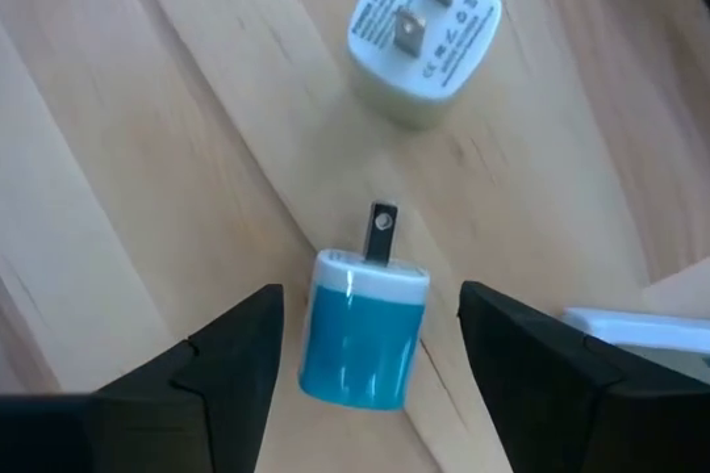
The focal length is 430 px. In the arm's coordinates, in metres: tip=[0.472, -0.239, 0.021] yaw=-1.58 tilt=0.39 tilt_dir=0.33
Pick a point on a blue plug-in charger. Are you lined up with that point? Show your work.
Blue plug-in charger: at (362, 327)
Going straight down, the gripper lands at: (381, 305)
Offset right in the image ≈ -0.005 m
Offset up in the image ≈ -0.004 m
Image right, in the arm's axes = (cos(yaw), sin(yaw)) = (cos(-1.58), sin(-1.58)) = (-0.009, -1.000)
Image up, in the arm's axes = (-sin(yaw), cos(yaw)) = (1.000, -0.009)
Move = offset right * image right + offset up * image up = -0.005 * (-0.009, -1.000) + (-0.004) * (1.000, -0.009) = (-0.004, 0.005) m
New position = tip + move = (0.472, -0.239) + (-0.004, 0.005) = (0.468, -0.234) m
Length of the move = sqrt((-0.004)^2 + 0.005^2) = 0.006 m
Lined up (within 0.02 m)? 0.006 < 0.02, so yes
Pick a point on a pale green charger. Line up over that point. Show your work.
Pale green charger: at (427, 53)
Going straight down, the gripper lands at: (381, 305)
Offset right in the image ≈ 0.010 m
Offset up in the image ≈ 0.058 m
Image right, in the arm's axes = (cos(yaw), sin(yaw)) = (cos(-1.58), sin(-1.58)) = (-0.009, -1.000)
Image up, in the arm's axes = (-sin(yaw), cos(yaw)) = (1.000, -0.009)
Move = offset right * image right + offset up * image up = 0.010 * (-0.009, -1.000) + 0.058 * (1.000, -0.009) = (0.058, -0.011) m
New position = tip + move = (0.472, -0.239) + (0.058, -0.011) = (0.530, -0.250) m
Length of the move = sqrt(0.058^2 + (-0.011)^2) = 0.059 m
Already lined up (within 0.02 m)? 0.059 >= 0.02, so no
